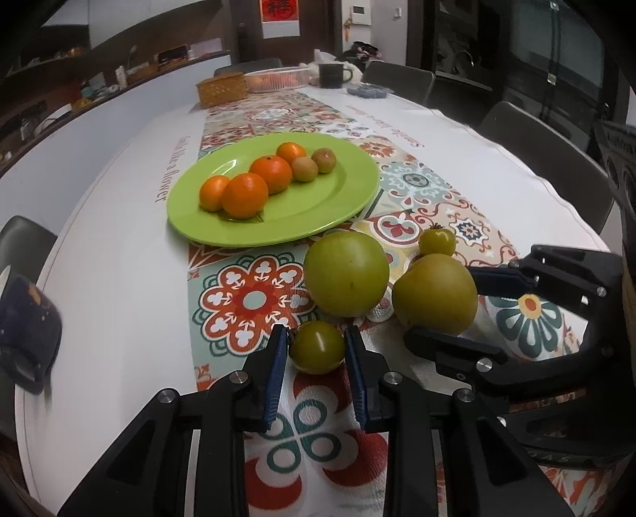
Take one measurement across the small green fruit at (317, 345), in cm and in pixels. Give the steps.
Actual size ~ 2.6 cm
Opposite edges: (315, 375), (319, 320)
Apparent size = sqrt((319 - 315)**2 + (375 - 320)**2) = 55 px
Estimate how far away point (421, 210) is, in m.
0.215
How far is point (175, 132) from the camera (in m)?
0.462
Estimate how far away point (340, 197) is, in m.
0.205
